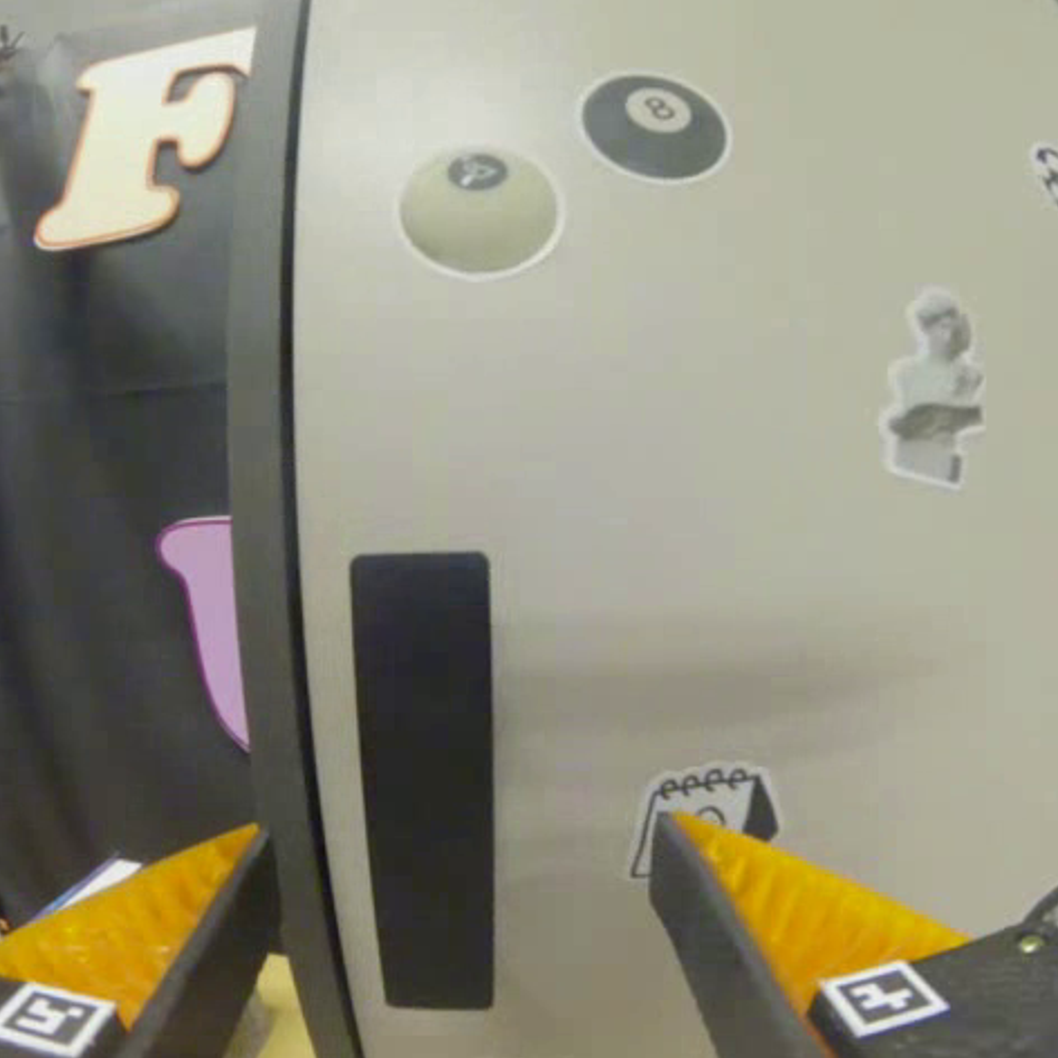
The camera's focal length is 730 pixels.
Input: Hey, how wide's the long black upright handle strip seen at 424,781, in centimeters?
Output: 3.5 cm, roughly.
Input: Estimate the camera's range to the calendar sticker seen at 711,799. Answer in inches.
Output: 7.3 in from the camera.
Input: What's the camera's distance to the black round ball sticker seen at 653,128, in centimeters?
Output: About 17.4 cm from the camera.
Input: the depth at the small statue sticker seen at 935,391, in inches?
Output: I'd say 6.9 in.
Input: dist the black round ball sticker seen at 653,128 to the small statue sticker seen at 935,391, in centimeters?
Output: Around 11.8 cm, point to point.
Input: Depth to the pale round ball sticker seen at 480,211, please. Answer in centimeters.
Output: That's 17.7 cm.
